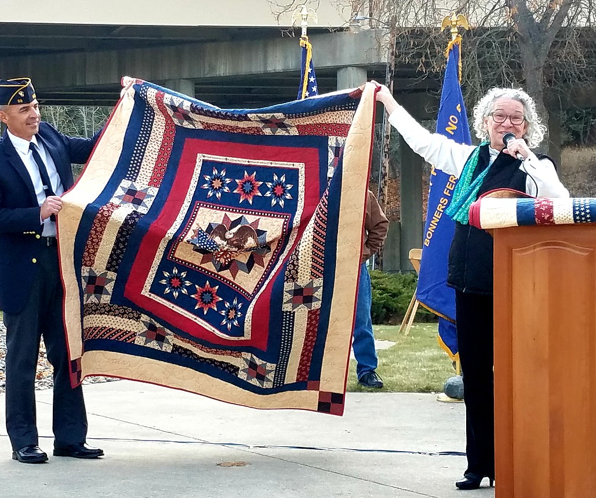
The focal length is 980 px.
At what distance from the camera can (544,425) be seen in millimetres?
3607

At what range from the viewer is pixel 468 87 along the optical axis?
60.1 feet

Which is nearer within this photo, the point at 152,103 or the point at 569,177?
the point at 152,103

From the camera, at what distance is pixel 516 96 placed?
14.1 feet

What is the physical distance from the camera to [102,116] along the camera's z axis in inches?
1682

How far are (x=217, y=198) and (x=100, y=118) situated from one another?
1562 inches

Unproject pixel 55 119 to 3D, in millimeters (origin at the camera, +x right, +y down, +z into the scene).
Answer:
(-9593, -5124, 38865)

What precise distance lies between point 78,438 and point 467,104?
16.0 m

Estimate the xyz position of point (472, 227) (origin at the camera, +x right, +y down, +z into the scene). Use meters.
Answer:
(0.75, -0.09, 4.22)

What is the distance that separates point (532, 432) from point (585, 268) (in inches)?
25.1

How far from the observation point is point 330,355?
4788 mm

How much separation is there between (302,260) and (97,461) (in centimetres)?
143

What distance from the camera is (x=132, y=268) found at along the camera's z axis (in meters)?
5.00

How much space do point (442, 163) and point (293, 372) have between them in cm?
126

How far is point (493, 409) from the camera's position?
4253 mm

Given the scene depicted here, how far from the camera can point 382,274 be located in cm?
1798

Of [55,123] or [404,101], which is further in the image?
[55,123]

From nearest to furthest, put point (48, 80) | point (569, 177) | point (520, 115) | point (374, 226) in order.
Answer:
point (520, 115), point (374, 226), point (48, 80), point (569, 177)

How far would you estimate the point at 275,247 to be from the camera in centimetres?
493

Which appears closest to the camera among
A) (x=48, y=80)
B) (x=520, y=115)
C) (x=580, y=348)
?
(x=580, y=348)

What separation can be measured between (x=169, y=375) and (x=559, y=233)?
225cm

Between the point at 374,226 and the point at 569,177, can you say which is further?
the point at 569,177

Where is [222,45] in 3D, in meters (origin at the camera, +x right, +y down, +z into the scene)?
(-1.68, -4.54, 21.90)
